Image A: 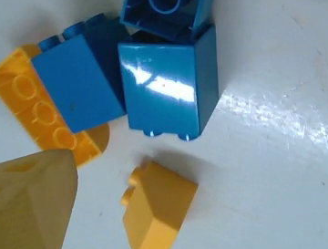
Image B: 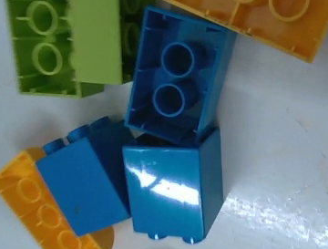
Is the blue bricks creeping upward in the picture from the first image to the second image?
No
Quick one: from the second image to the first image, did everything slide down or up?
Up
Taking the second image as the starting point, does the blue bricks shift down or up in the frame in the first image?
Up
